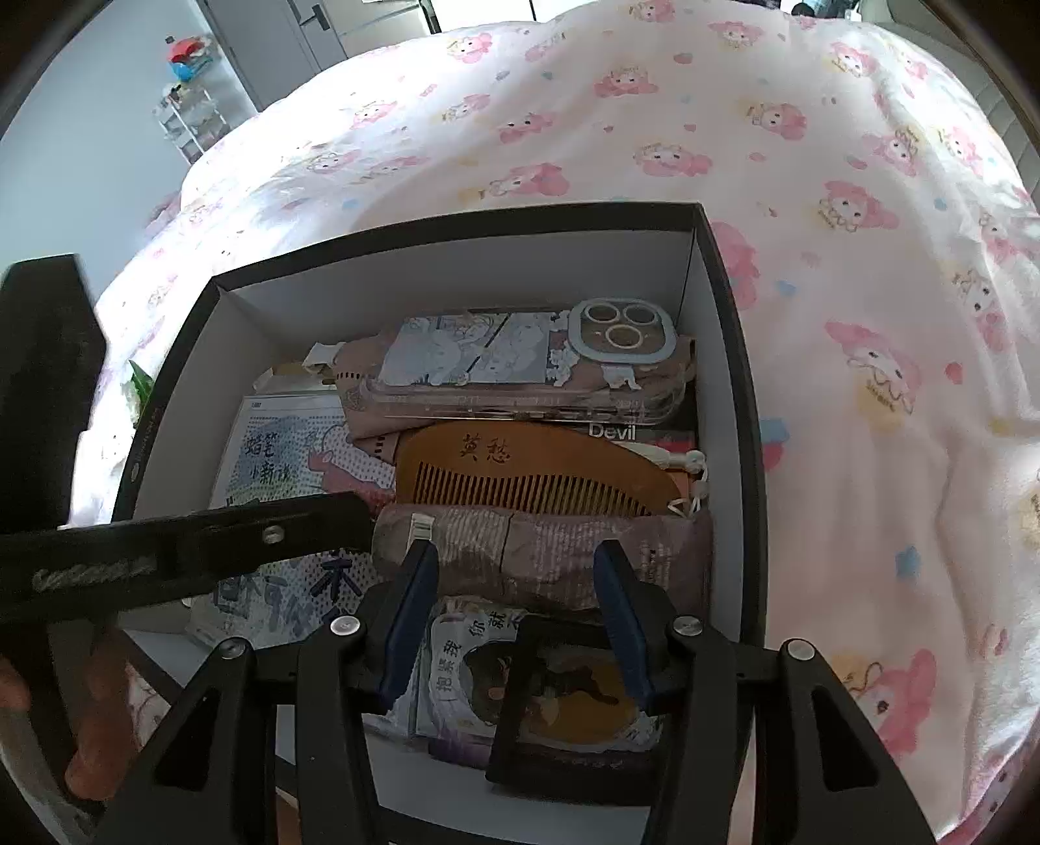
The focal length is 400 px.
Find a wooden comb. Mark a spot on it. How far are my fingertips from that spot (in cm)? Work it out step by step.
Where the fingertips would meet: at (516, 555), depth ≈ 12.9 cm
Wooden comb: at (532, 467), depth ≈ 15.9 cm
Ahead = object depth - fingertip depth = 15.9 - 12.9 = 3.0 cm
Right of the fingertips ≈ 0.6 cm
Down from the fingertips ≈ -2.7 cm
Total distance = √(ahead² + right² + down²) = √(3.0² + 0.6² + (-2.7)²) = 4.1 cm
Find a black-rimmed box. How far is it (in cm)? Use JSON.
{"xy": [261, 315], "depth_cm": 22.4}
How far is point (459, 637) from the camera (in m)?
0.147
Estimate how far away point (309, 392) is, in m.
0.223
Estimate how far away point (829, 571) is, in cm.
14.3
